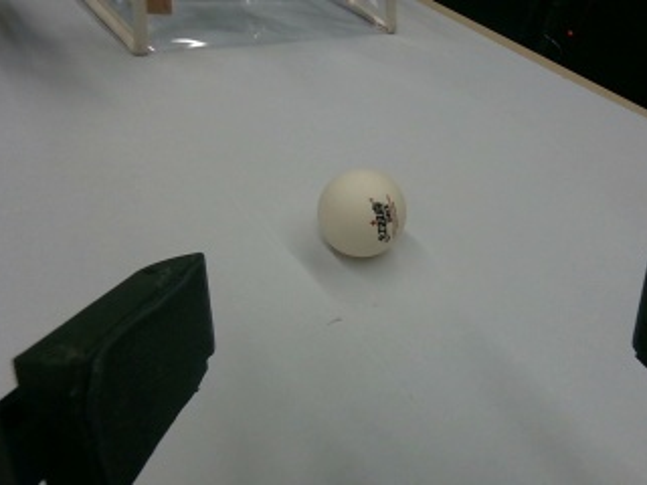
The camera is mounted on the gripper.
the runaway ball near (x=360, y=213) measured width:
3.7 centimeters
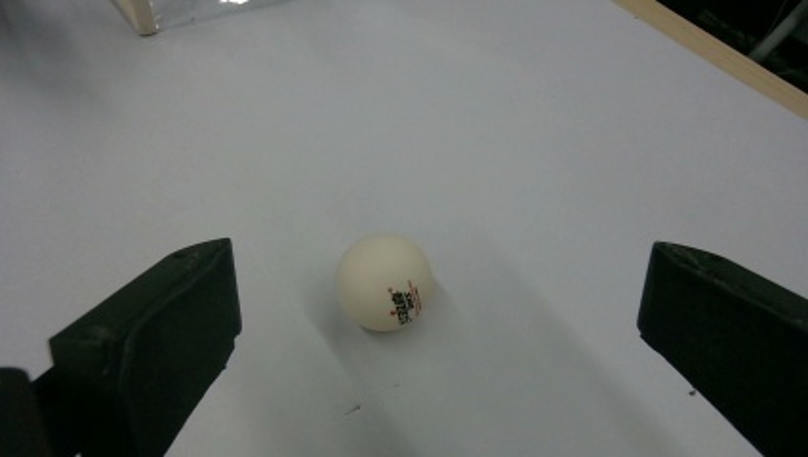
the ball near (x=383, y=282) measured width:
3.8 centimeters
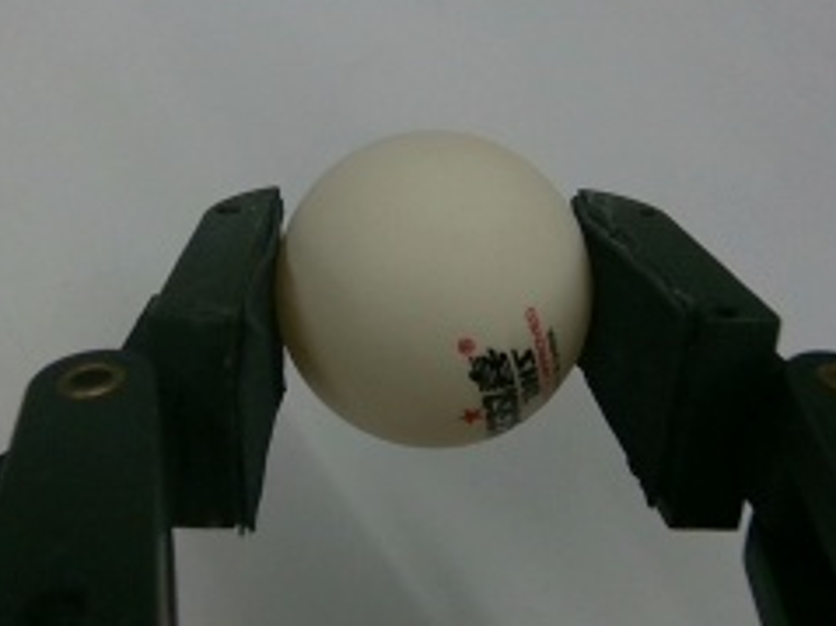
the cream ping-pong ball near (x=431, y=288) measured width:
3.2 centimeters
